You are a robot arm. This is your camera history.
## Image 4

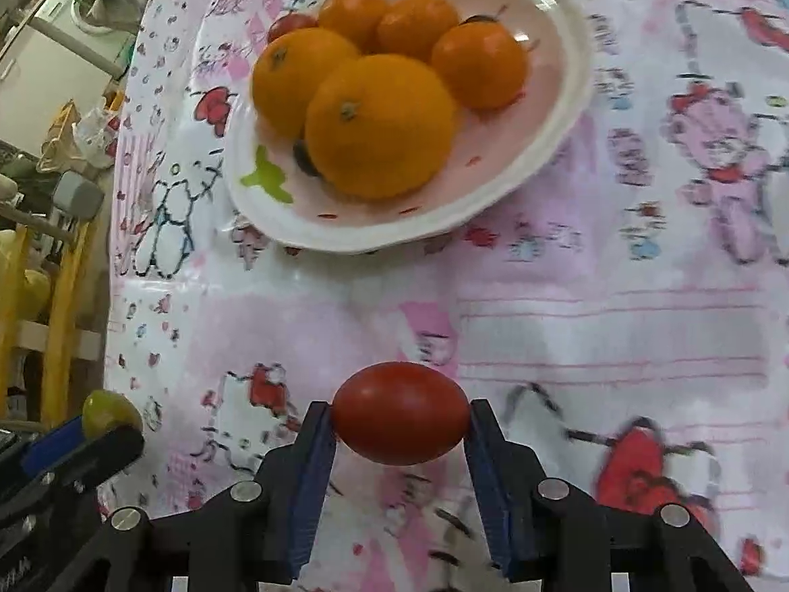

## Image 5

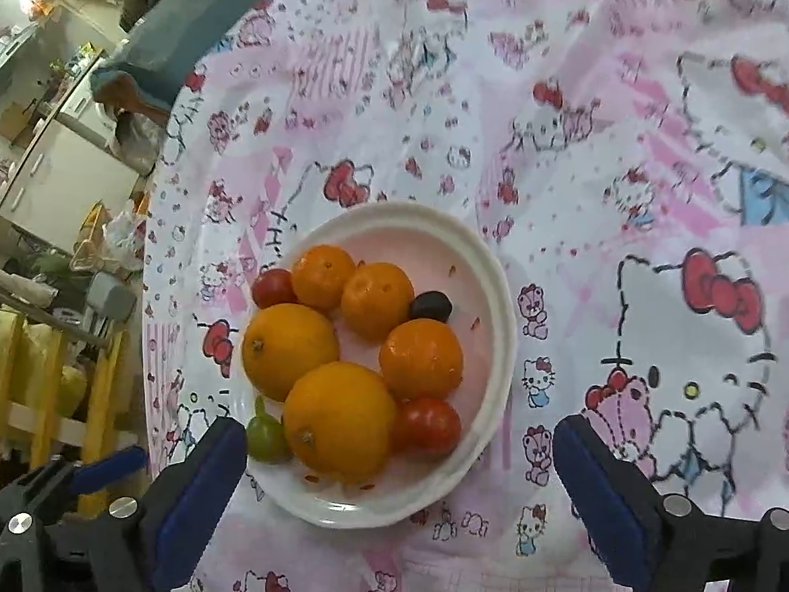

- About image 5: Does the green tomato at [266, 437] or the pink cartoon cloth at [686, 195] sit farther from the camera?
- The farther one is the green tomato.
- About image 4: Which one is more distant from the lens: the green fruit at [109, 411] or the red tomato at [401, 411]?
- The green fruit is further.
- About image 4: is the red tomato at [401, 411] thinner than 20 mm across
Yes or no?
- No
